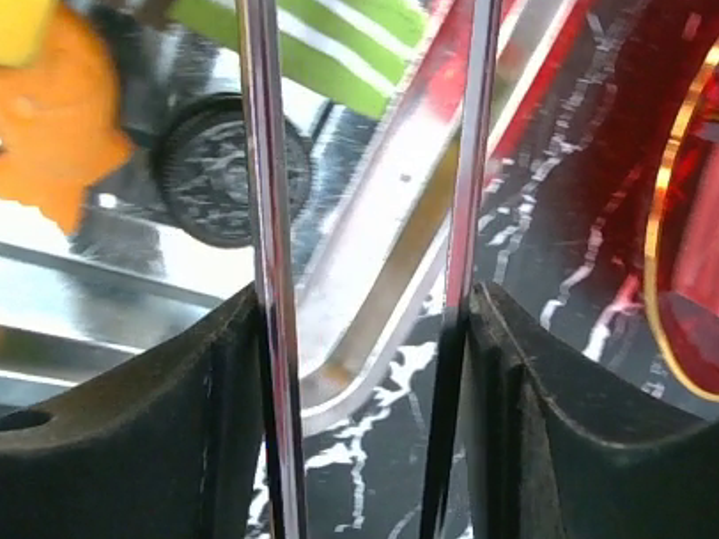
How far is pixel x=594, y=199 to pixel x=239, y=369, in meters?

About 0.210 meters

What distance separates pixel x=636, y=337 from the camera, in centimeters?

About 33.5 centimeters

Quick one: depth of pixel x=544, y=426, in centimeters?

About 7.1 centimeters

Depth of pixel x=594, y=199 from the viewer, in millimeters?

About 281 millimeters

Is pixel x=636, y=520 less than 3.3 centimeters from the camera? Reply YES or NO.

NO

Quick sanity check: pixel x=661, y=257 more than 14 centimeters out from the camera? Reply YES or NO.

YES

